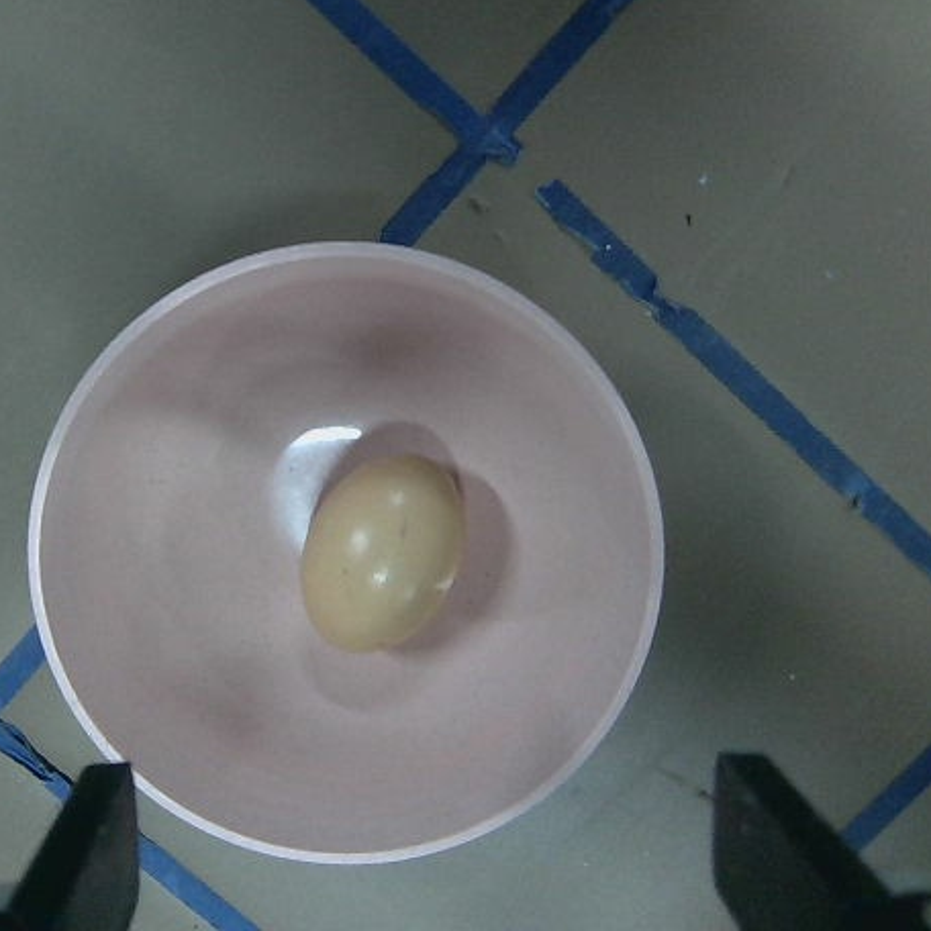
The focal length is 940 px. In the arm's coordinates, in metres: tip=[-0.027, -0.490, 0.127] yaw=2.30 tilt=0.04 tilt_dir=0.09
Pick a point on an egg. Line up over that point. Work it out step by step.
Egg: pixel (382, 552)
Where the gripper would land: (400, 614)
Gap right in the image: about -0.005 m
Gap up in the image: about 0.017 m
Image right, in the arm's axes = (cos(yaw), sin(yaw)) = (cos(2.30), sin(2.30)) = (-0.666, 0.746)
Image up, in the arm's axes = (-sin(yaw), cos(yaw)) = (-0.746, -0.666)
Move = gap right * image right + gap up * image up = -0.005 * (-0.666, 0.746) + 0.017 * (-0.746, -0.666) = (-0.009, -0.015) m
New position = tip + move = (-0.027, -0.490) + (-0.009, -0.015) = (-0.036, -0.505) m
Length of the move = sqrt((-0.009)^2 + (-0.015)^2) = 0.017 m
Already lined up (within 0.02 m)? 0.017 < 0.02, so yes
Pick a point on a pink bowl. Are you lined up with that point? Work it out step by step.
Pink bowl: pixel (295, 364)
Where the gripper would land: (400, 614)
Gap right in the image: about -0.029 m
Gap up in the image: about 0.065 m
Image right, in the arm's axes = (cos(yaw), sin(yaw)) = (cos(2.30), sin(2.30)) = (-0.666, 0.746)
Image up, in the arm's axes = (-sin(yaw), cos(yaw)) = (-0.746, -0.666)
Move = gap right * image right + gap up * image up = -0.029 * (-0.666, 0.746) + 0.065 * (-0.746, -0.666) = (-0.029, -0.065) m
New position = tip + move = (-0.027, -0.490) + (-0.029, -0.065) = (-0.056, -0.555) m
Length of the move = sqrt((-0.029)^2 + (-0.065)^2) = 0.071 m
Lined up (within 0.02 m)? 0.071 >= 0.02, so no
